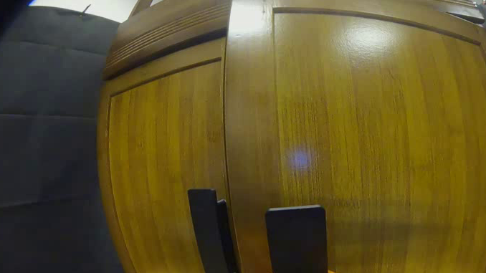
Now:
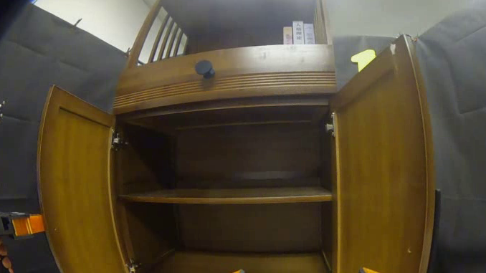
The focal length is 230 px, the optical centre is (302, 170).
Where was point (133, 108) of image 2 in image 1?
[133, 59]
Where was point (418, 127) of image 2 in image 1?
moved
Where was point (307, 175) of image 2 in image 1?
hidden
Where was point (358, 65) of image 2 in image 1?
hidden
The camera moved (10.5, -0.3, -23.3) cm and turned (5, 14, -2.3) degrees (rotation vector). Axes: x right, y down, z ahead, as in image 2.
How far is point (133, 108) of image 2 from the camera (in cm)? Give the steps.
In image 1: (133, 59)
Lens distortion: too large to triangulate
Depth by eye ≈ 40.1 cm
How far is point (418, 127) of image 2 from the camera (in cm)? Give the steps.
In image 1: it moved, so can't triangulate
Depth by eye ≈ 19.5 cm
